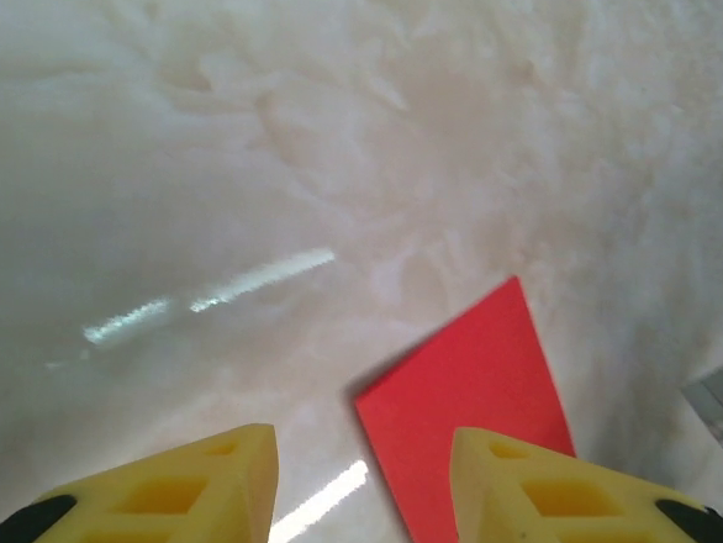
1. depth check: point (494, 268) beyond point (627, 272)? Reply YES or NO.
NO
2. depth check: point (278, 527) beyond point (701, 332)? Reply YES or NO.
NO
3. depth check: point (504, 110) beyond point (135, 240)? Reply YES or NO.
YES
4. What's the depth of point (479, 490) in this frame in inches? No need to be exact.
3 in
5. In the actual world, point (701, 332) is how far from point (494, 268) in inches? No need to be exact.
8 in
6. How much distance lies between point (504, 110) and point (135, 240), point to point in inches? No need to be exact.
6 in
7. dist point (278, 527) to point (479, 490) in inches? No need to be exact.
3 in
